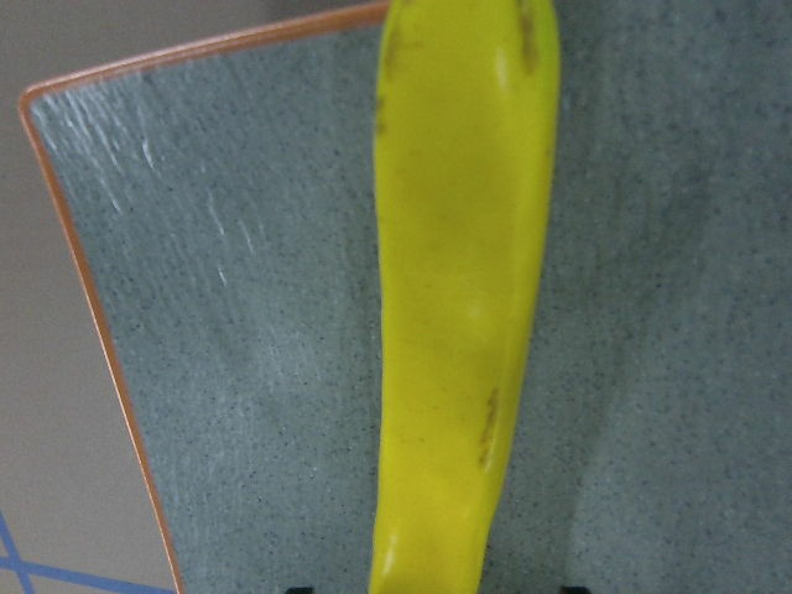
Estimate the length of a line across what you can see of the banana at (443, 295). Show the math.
Real size ≈ 3.4 cm
Endpoints: (382, 292), (534, 300)
Size in pixels = √((534 - 382)² + (300 - 292)²) = 152 px
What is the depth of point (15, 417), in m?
0.312
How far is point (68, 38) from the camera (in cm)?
21.9
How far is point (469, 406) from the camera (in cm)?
13.2
